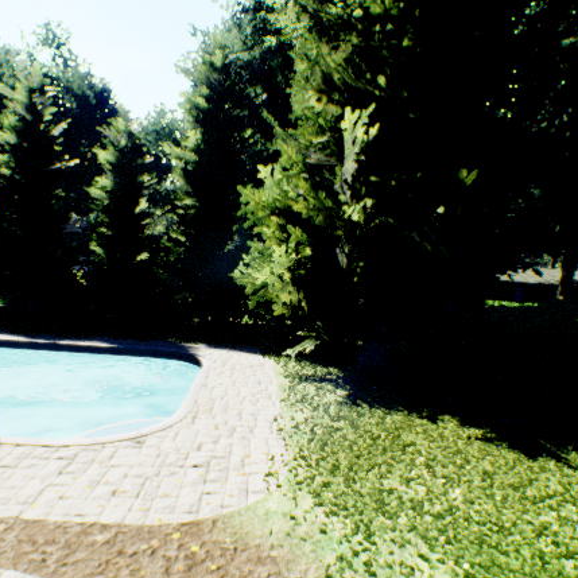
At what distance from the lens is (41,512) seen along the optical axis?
590 centimetres

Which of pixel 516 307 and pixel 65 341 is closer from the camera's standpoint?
pixel 65 341

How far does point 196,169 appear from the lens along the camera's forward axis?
25.6 metres

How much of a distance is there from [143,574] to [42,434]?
10.9m

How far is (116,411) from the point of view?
52.5 ft

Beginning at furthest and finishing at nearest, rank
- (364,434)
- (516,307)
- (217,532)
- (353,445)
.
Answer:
(516,307), (364,434), (353,445), (217,532)

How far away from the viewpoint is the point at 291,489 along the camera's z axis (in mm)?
7279

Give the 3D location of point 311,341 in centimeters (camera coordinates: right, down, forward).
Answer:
(91, 226, 1795)

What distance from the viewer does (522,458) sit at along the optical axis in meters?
9.45

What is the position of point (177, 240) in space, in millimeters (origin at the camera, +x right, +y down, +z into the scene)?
(-6545, -2714, 24982)

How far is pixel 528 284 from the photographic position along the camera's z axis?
60.7 m

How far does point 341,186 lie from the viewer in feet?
52.6

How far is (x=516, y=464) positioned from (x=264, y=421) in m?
5.62

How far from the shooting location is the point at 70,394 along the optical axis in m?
17.8

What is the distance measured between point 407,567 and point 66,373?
653 inches

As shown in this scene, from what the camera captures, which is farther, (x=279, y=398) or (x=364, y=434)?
(x=279, y=398)

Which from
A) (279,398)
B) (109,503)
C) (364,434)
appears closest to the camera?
(109,503)

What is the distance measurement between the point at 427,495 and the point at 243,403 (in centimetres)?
569

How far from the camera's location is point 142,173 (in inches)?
1039

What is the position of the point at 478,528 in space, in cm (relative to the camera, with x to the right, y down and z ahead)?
(293, 374, 657)

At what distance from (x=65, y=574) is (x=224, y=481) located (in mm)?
2980

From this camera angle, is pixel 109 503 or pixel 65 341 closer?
pixel 109 503

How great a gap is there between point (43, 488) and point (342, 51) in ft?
56.9
